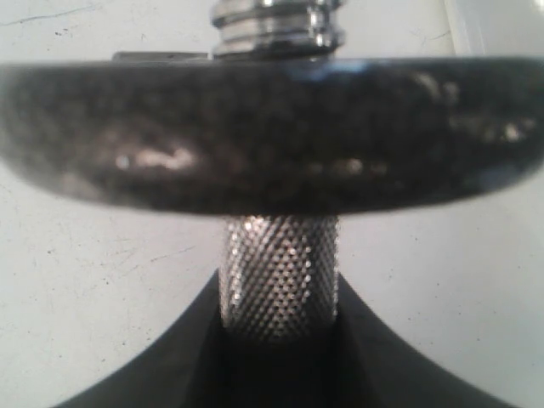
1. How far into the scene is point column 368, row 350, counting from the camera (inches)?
2.9 inches
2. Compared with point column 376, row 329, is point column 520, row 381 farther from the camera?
yes
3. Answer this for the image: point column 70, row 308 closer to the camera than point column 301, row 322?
no
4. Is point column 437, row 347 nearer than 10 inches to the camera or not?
yes
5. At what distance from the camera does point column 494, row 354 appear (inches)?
7.2 inches
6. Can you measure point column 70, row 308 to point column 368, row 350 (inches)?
5.1 inches
